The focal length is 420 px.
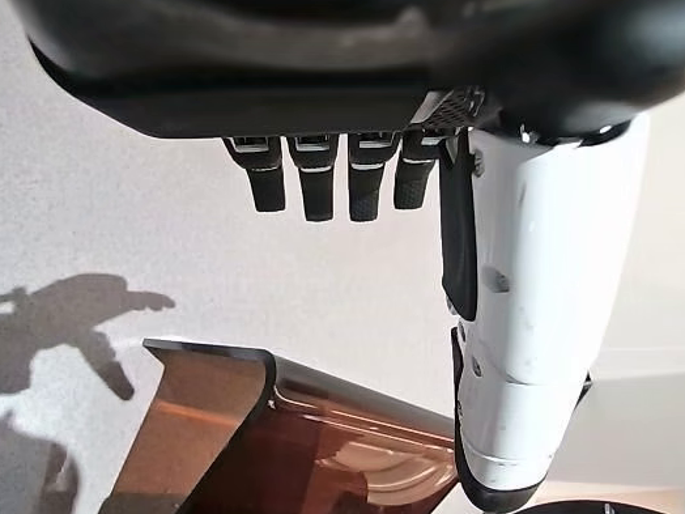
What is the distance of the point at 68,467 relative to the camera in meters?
0.47

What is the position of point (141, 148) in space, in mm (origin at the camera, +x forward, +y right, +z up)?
(617, -296, 160)

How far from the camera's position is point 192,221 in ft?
2.12

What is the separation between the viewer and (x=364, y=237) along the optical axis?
0.90m

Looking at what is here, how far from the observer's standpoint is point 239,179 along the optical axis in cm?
72.3

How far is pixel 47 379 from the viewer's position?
473mm

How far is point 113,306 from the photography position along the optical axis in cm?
53.7

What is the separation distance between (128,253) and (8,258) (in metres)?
0.13

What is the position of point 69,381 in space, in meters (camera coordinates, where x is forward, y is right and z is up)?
(0.487, -0.313, -0.142)

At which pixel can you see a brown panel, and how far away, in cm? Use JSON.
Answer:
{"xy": [276, 463], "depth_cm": 33.8}

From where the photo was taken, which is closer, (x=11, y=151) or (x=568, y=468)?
(x=11, y=151)

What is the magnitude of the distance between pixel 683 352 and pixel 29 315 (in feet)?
5.50

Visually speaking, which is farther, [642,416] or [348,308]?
[642,416]

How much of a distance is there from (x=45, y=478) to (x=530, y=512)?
1.740 ft

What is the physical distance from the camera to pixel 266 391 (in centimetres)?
29.1

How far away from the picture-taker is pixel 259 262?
0.71 m

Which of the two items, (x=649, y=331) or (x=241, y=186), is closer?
(x=241, y=186)

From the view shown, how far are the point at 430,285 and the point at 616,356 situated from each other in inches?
30.26
